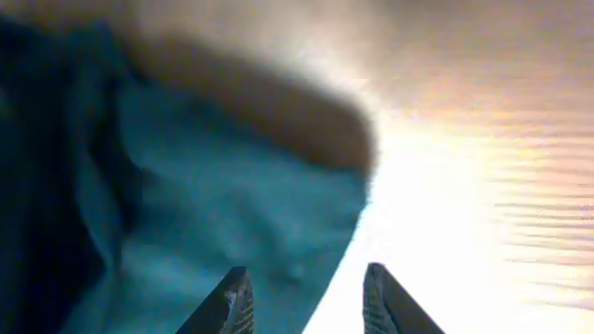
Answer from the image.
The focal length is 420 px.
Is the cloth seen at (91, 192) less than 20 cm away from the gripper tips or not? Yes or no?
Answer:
yes
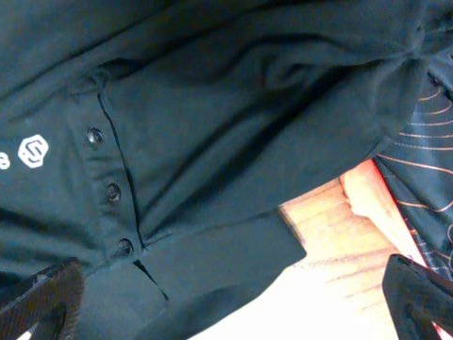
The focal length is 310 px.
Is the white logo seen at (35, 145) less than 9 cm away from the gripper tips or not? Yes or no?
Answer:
no
